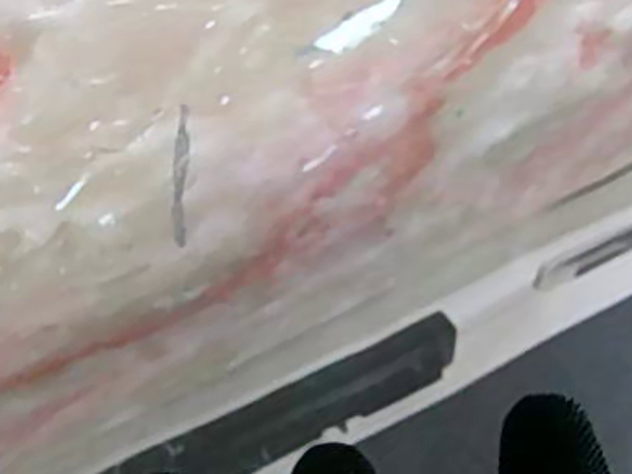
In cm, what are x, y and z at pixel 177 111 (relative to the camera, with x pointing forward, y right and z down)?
(29.9, -4.5, -4.0)

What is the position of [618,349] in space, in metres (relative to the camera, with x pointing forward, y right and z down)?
(0.629, 0.219, 0.082)

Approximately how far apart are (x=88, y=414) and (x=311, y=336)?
6.41 inches

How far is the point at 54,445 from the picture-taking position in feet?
1.70

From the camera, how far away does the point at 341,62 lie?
330 millimetres

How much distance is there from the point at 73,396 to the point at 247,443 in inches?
5.21

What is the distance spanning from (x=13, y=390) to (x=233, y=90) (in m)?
0.20

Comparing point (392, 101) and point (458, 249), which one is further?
point (458, 249)

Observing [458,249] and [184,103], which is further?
[458,249]

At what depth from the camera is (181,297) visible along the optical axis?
43.6 centimetres

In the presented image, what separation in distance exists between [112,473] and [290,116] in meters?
0.30

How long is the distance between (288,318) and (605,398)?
9.05 inches

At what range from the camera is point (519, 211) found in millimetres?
652

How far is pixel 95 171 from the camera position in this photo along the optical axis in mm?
302

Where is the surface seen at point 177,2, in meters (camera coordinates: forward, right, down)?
(0.252, -0.037, -0.063)

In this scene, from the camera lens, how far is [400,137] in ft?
1.37

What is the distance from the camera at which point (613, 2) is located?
1.387 ft

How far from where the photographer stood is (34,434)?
0.49 metres

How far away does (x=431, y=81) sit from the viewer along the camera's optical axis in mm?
384

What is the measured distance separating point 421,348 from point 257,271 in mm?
193

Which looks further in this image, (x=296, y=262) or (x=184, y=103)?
(x=296, y=262)

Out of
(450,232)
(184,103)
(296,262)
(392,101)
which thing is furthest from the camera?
(450,232)

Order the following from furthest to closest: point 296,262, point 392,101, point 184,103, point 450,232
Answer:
point 450,232
point 296,262
point 392,101
point 184,103
